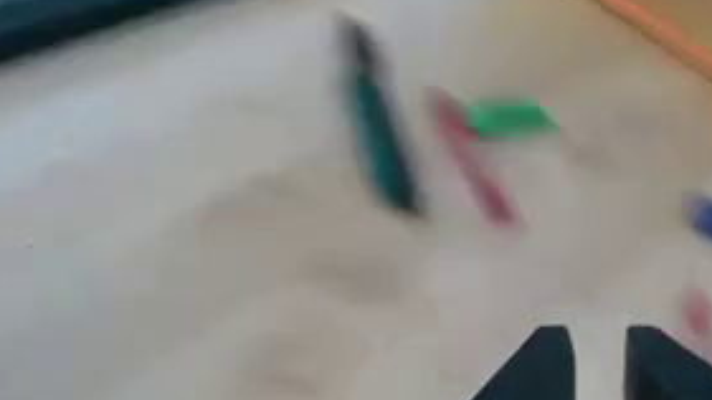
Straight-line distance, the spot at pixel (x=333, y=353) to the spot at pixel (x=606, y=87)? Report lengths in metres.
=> From the spot at pixel (x=333, y=353) to the spot at pixel (x=606, y=87) it is 0.237 m.
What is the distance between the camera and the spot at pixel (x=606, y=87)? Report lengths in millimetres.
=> The z-distance from the camera to the spot at pixel (x=606, y=87) is 442 mm.
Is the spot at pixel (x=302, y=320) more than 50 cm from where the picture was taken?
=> no
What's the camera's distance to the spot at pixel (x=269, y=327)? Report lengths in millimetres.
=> The spot at pixel (x=269, y=327) is at a depth of 303 mm.
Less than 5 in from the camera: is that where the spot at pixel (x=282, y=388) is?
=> no
